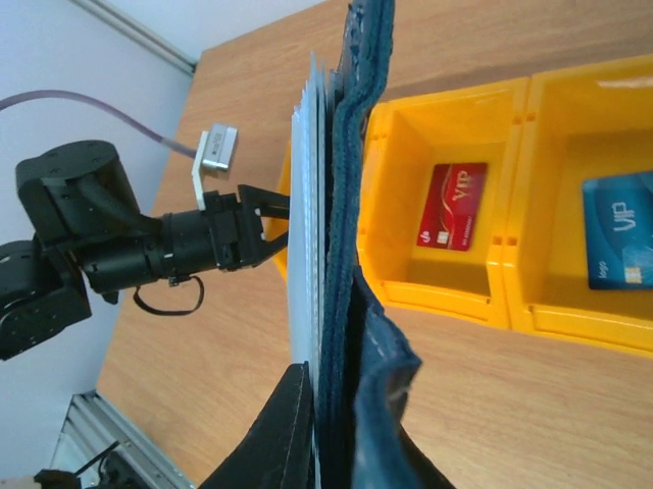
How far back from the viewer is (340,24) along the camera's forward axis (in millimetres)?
560

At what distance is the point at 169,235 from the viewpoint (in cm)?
32.8

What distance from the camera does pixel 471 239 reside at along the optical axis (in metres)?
0.35

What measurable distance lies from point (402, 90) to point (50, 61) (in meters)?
0.64

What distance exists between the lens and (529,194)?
0.26 m

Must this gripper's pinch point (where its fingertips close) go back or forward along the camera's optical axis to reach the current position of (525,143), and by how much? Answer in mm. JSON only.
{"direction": "forward", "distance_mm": 174}

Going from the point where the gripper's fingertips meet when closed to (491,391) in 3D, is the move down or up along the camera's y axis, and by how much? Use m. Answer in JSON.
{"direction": "down", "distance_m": 0.085}

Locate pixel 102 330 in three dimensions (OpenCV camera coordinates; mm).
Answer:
(-453, 183, 815)

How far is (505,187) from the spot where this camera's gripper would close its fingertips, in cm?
22.7

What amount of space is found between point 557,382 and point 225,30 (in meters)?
0.76

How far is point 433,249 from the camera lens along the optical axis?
1.234 ft

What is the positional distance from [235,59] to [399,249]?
0.54m

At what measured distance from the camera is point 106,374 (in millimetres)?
729

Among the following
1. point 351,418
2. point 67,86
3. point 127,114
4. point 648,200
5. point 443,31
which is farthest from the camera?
point 127,114

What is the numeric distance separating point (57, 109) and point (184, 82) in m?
0.27

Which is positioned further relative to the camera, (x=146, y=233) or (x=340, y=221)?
(x=146, y=233)

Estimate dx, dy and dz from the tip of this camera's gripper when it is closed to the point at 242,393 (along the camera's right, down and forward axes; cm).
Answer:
(-10.1, 15.4, 39.7)

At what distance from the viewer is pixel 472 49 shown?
41.1cm

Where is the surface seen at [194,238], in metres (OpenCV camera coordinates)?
(-0.106, -0.002, 0.328)

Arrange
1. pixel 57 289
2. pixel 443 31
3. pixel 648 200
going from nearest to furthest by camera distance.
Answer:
pixel 648 200, pixel 57 289, pixel 443 31

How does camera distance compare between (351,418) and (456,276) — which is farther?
(456,276)

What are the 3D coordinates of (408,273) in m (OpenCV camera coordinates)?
(0.081, 0.031, 0.385)

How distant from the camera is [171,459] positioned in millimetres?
545

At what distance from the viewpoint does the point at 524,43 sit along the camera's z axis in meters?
0.38

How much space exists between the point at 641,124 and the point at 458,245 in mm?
158

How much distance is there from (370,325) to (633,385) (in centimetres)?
28.3

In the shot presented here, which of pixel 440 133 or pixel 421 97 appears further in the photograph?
pixel 440 133
